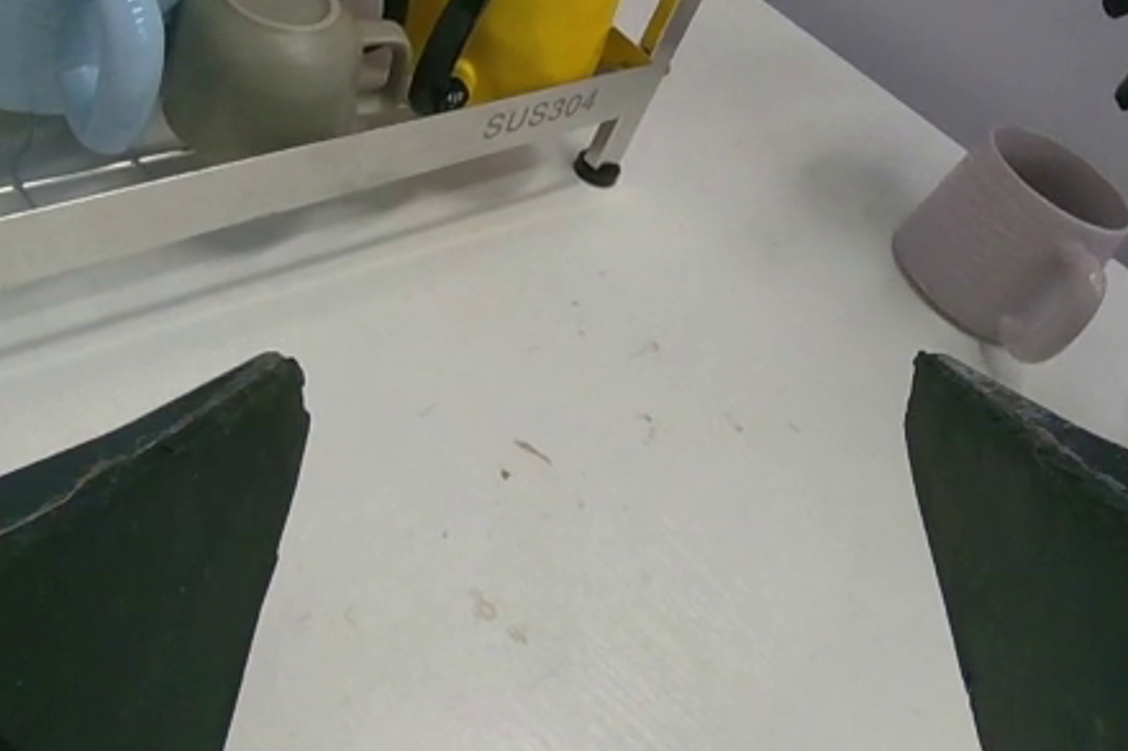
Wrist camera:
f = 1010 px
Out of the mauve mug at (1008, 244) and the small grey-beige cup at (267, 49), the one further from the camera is the mauve mug.
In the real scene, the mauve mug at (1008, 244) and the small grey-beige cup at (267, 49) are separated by 37.2 cm, point to point.
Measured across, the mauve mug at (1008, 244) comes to 10.2 cm.
